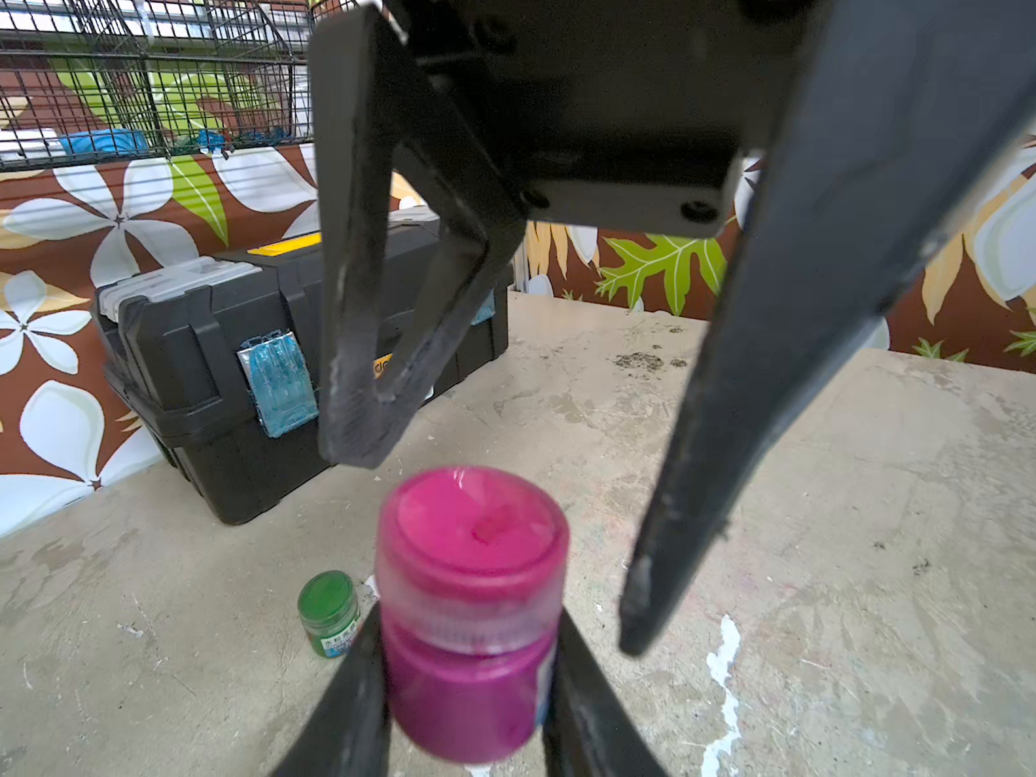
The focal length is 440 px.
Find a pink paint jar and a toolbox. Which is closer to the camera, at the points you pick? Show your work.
Pink paint jar: pixel (474, 529), depth ≈ 7.0 cm
Toolbox: pixel (177, 320), depth ≈ 31.1 cm
Compare the depths: 7.0 < 31.1
Answer: pink paint jar
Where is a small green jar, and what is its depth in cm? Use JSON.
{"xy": [326, 601], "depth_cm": 26.3}
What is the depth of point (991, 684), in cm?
22.0
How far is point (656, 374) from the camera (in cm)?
51.5
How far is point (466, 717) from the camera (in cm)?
6.8
